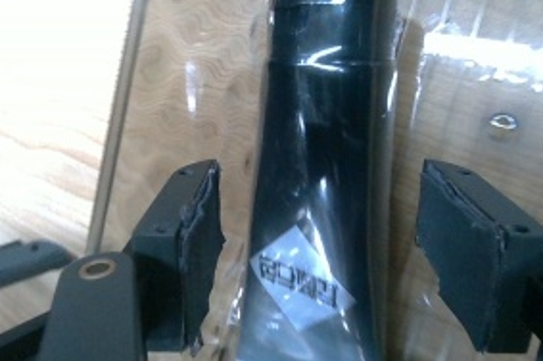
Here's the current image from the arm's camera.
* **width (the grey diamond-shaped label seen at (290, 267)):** 0.028 metres
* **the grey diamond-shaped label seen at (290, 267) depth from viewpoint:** 0.132 metres
